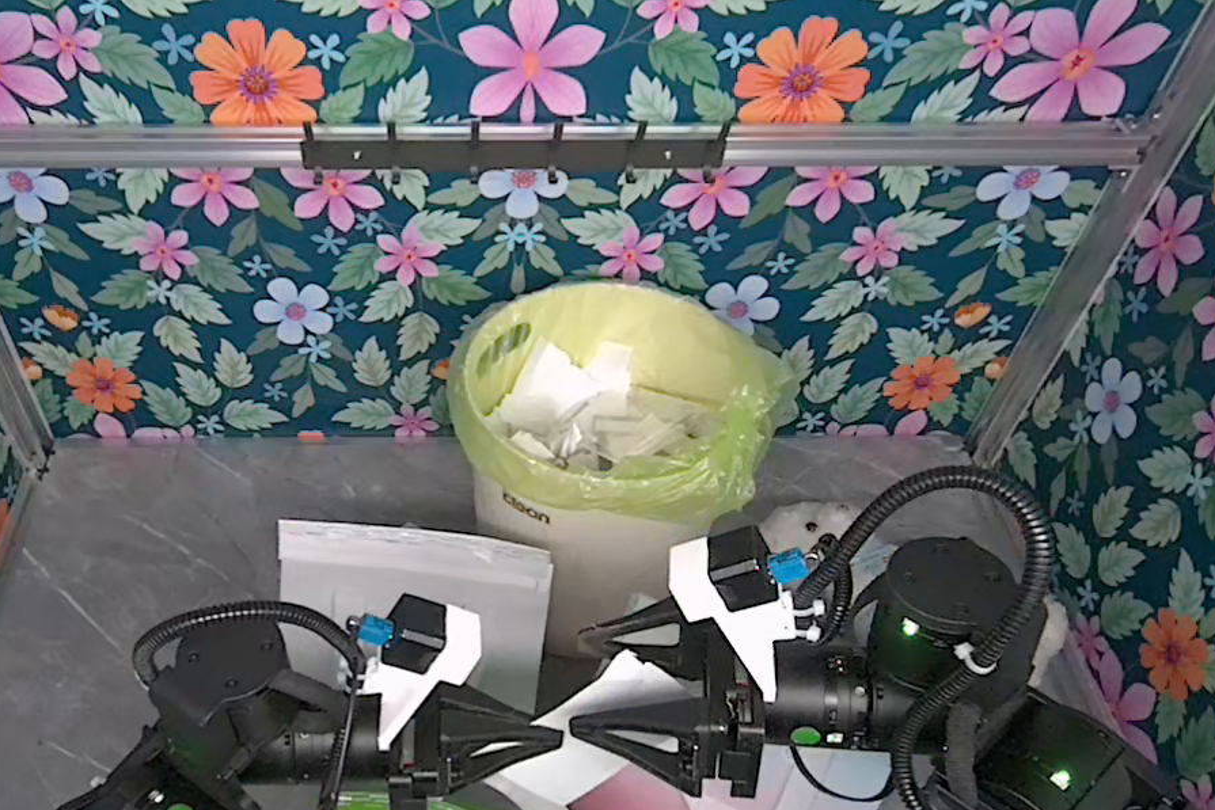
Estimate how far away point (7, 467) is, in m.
1.223
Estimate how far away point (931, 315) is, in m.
1.130
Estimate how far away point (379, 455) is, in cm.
123.3
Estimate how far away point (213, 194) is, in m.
1.003
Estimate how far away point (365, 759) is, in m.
0.567
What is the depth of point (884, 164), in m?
0.988
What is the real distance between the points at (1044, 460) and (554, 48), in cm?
74.3
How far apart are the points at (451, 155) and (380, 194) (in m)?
0.104
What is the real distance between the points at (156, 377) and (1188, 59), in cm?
108.4
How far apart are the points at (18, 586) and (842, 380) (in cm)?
98.8
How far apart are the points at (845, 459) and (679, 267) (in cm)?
33.5
